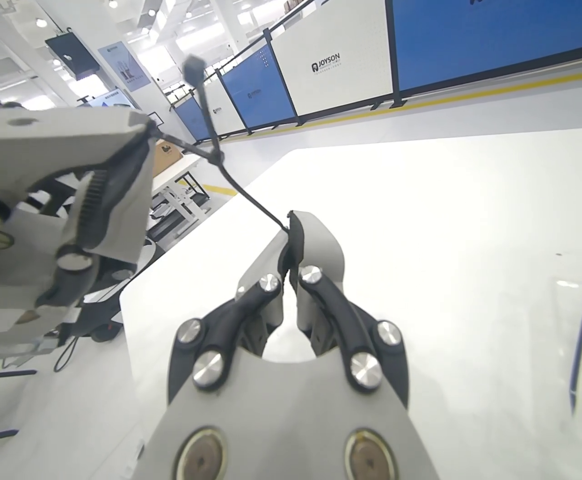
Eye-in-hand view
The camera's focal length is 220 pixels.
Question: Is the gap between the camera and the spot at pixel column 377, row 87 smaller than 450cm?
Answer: Yep.

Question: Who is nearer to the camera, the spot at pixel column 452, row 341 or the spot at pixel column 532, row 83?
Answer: The spot at pixel column 452, row 341.

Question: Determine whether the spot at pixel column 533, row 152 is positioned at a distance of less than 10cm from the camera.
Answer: Nope.

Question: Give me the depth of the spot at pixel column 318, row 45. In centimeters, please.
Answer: 207.9cm.

